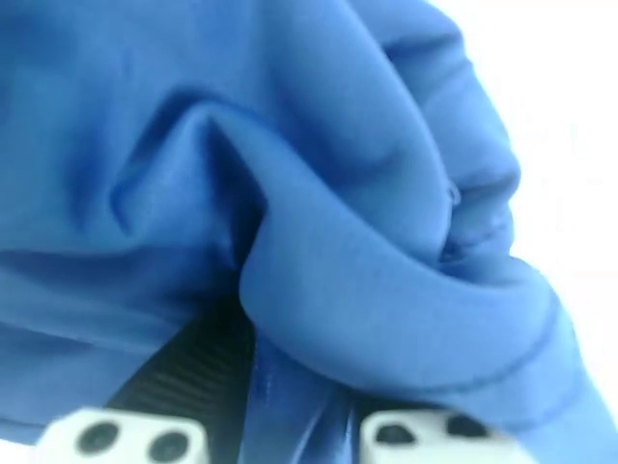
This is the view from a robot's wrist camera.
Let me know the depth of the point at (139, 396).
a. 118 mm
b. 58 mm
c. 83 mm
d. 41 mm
c. 83 mm

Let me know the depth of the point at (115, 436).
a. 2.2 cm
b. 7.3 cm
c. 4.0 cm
b. 7.3 cm

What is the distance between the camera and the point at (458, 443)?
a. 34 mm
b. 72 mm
b. 72 mm

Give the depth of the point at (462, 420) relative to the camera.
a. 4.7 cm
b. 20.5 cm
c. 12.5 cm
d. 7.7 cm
d. 7.7 cm

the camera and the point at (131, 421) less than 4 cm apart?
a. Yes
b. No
b. No

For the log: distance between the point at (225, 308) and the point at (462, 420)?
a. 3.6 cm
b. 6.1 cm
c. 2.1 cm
b. 6.1 cm

